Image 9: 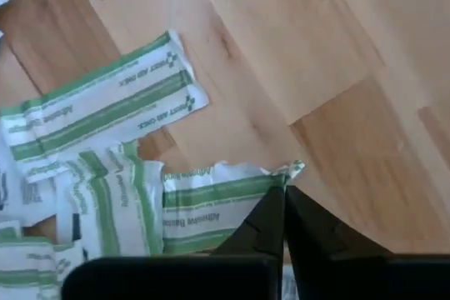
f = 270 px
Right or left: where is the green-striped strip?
Left
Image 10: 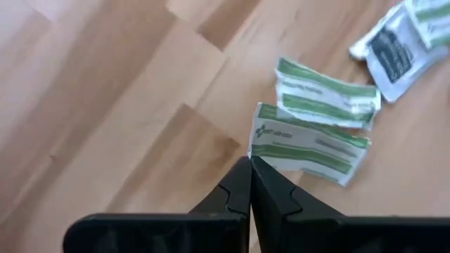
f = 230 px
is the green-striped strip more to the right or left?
Right
